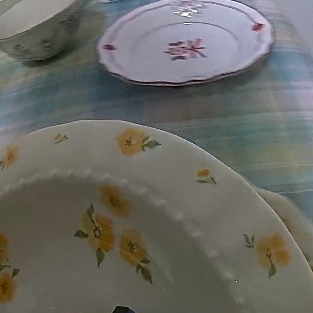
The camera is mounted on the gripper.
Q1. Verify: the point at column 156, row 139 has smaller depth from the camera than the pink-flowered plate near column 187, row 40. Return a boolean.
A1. True

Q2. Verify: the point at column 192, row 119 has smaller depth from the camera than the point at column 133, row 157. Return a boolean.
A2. False

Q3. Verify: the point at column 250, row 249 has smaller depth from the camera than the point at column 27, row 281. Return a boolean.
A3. True

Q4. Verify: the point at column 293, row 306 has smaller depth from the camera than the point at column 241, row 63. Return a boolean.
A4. True

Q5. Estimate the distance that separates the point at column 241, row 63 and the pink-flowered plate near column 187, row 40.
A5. 3.8 in

